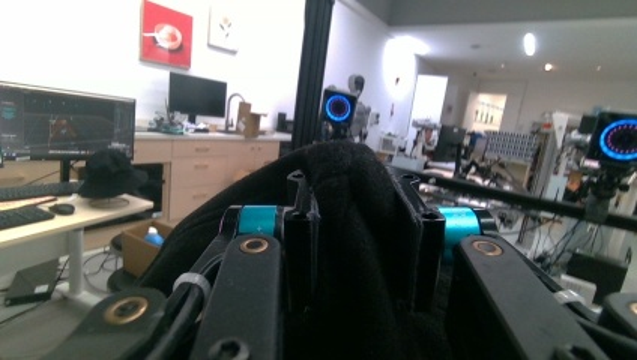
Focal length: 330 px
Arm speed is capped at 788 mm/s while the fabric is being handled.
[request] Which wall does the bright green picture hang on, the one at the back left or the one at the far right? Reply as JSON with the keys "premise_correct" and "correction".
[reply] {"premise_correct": false, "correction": "The brightly coloured picture is red, not green, and it hangs on the white wall at the back left."}
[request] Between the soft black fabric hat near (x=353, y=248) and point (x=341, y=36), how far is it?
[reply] 5.47 meters
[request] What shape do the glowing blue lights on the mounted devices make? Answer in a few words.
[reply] Circular rings
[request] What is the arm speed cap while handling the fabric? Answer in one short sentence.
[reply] The arm speed is capped at 788 mm/s.
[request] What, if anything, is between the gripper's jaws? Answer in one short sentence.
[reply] A piece of soft black fabric is between the jaws.
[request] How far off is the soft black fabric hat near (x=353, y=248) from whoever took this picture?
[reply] 0.09 meters
